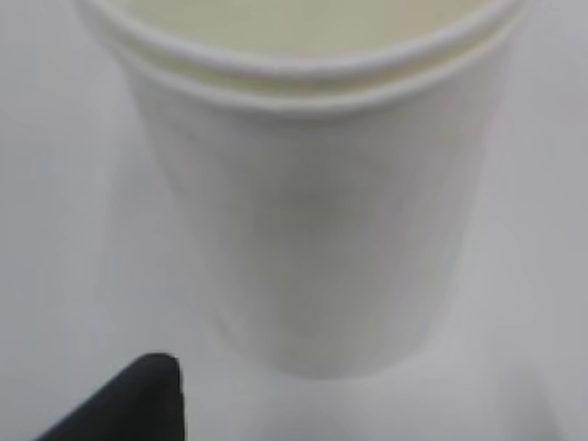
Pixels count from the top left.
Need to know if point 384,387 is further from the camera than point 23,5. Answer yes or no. No.
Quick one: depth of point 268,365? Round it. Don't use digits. Six inches.
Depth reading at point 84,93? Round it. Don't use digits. Nine inches.
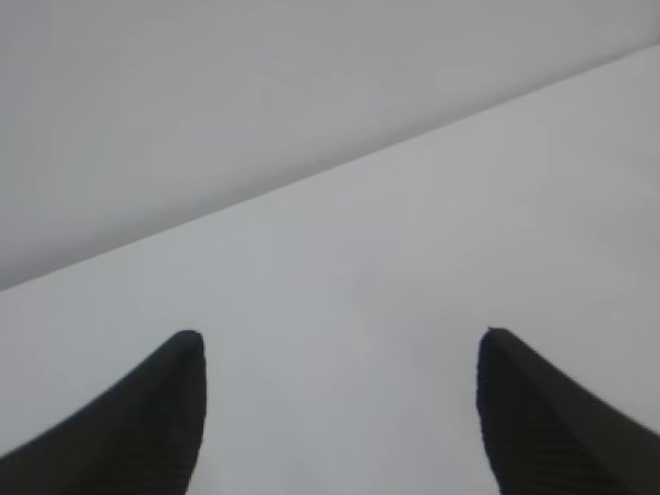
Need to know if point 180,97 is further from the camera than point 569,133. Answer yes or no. No.
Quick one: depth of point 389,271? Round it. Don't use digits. Fourteen inches.
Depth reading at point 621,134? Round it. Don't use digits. Nineteen inches.
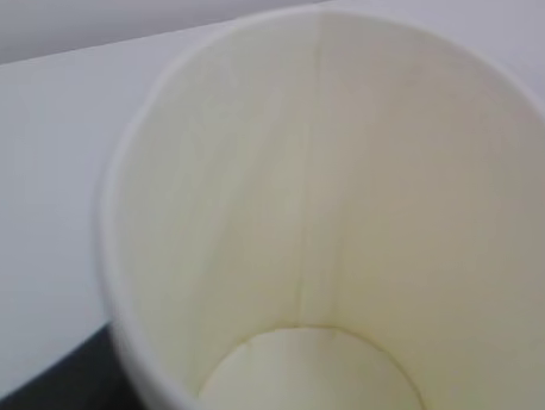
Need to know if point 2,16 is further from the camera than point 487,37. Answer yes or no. No.
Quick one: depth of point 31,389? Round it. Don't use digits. Three inches.
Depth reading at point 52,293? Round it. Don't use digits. Nine inches.
